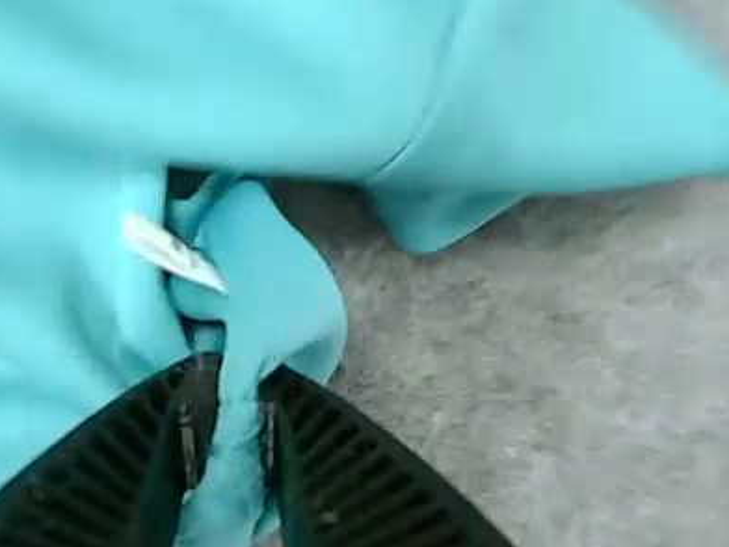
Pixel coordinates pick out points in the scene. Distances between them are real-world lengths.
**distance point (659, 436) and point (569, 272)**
2.2 in

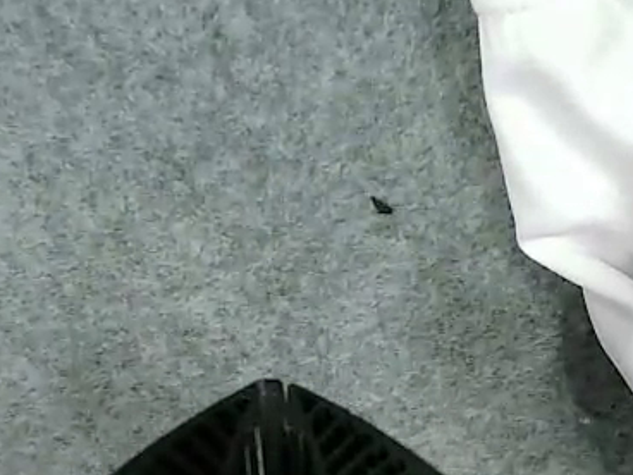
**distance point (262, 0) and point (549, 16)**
2.5 in

